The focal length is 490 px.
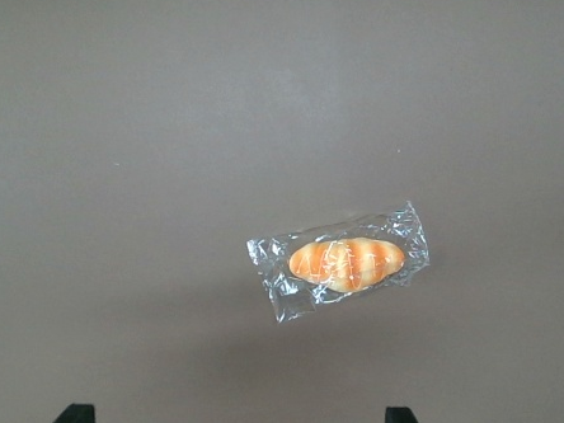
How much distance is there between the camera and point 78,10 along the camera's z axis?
1.874 ft

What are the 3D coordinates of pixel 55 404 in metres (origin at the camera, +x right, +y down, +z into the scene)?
(-0.287, 0.245, 0.605)

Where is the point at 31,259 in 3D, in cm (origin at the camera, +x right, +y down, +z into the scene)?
(-30.7, 5.9, 59.3)

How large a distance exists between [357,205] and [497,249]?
178 mm

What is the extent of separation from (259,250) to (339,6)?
0.297 meters

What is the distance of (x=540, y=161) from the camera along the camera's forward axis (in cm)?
58.7

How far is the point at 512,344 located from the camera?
1.976ft

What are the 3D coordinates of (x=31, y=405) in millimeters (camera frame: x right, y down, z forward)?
(-319, 247, 606)

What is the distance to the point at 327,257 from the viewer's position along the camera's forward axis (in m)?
0.569

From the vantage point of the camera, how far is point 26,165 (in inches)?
22.99

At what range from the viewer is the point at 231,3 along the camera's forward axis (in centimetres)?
57.2

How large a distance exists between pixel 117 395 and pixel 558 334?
1.812ft

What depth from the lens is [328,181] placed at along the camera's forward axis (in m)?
0.588

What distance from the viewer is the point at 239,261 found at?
59.4 cm

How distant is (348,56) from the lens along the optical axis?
577mm

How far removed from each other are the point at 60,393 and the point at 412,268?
464 mm

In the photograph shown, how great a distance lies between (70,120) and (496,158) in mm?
504

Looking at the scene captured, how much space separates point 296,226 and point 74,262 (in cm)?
27.4
